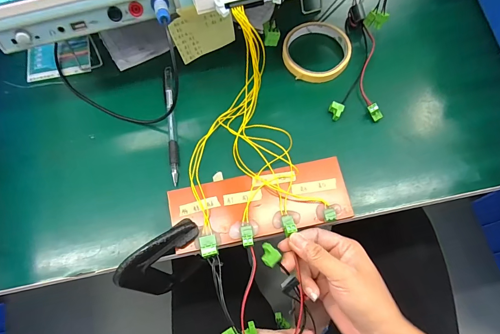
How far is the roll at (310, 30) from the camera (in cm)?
41.8
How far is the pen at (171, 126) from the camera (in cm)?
38.6
